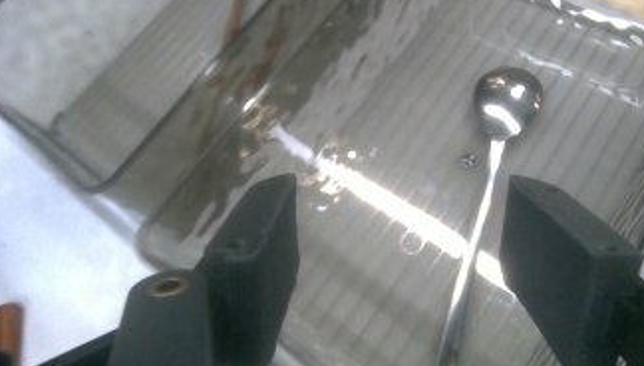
Question: distance between the point at (541, 54) and the point at (36, 44)? (Unit: cm) Tell me briefly.
Answer: Straight line: 31.3 cm.

Question: distance between the metal spoon at (507, 102) and the point at (561, 150)? (Unit: cm) Tell me briefly.
Answer: Straight line: 3.9 cm.

Question: distance between the point at (450, 24) and the point at (305, 223)? (Unit: cm) Tell me briefly.
Answer: Straight line: 15.6 cm.

Question: distance between the point at (12, 201) and the point at (2, 319)? (Unit: cm) Tell me briefly.
Answer: Straight line: 8.0 cm.

